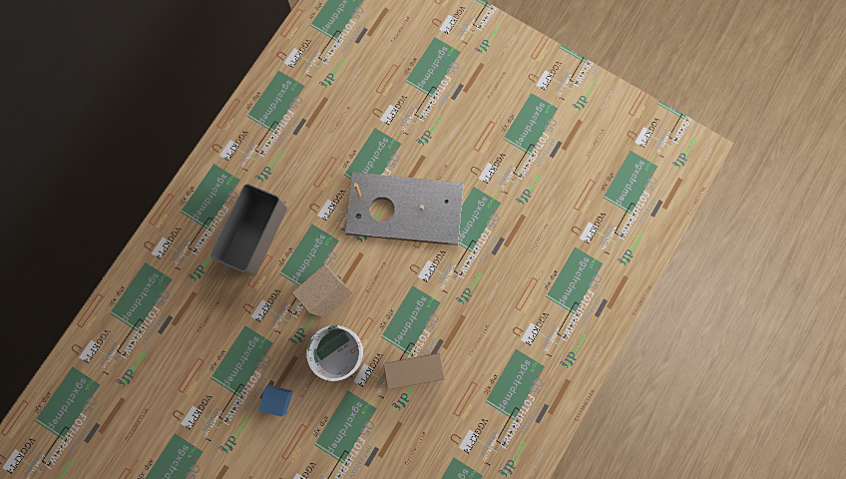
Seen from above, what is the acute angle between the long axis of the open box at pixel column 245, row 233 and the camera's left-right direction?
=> about 67 deg
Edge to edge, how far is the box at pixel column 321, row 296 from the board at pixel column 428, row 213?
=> about 5.8 cm
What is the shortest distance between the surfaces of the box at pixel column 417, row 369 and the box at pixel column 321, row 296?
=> about 9.7 cm
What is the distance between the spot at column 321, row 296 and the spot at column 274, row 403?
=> about 18.1 cm
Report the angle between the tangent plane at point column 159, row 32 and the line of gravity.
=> about 0 deg
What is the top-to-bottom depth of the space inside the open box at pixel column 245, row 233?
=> about 5.1 cm
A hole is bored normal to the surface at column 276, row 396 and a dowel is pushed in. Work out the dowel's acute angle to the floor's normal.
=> about 1 deg
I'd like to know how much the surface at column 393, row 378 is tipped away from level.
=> about 0 deg
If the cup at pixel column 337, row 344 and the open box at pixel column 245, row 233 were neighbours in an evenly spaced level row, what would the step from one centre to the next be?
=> about 19.7 cm
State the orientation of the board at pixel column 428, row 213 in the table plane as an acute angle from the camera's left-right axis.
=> about 5 deg
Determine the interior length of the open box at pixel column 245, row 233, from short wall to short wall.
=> about 10.3 cm
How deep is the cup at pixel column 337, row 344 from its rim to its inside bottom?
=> about 5.0 cm
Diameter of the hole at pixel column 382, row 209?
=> about 3.4 cm
